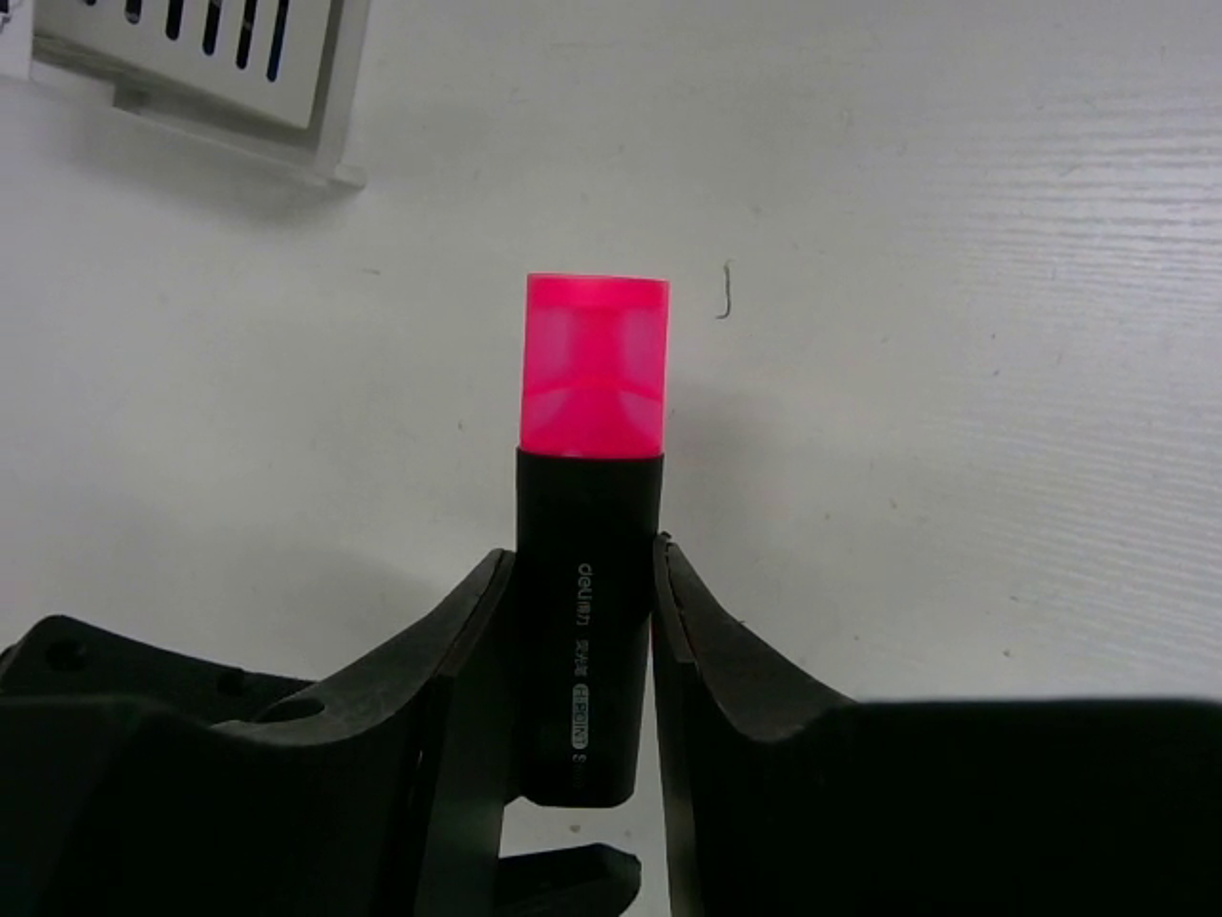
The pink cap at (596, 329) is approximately 2.5 centimeters in width.
